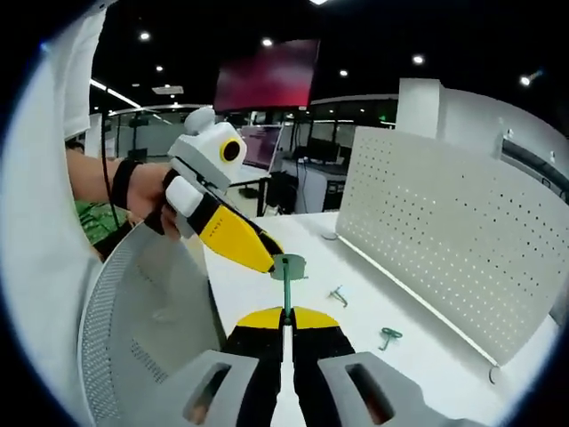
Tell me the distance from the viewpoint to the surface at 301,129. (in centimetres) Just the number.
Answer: 508.5
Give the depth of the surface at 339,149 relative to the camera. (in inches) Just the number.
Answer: 120.4
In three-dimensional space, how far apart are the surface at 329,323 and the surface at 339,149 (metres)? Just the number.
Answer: 3.364
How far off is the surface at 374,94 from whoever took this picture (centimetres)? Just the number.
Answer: 294.5
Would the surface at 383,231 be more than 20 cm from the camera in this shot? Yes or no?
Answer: yes
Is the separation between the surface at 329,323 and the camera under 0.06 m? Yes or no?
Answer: no
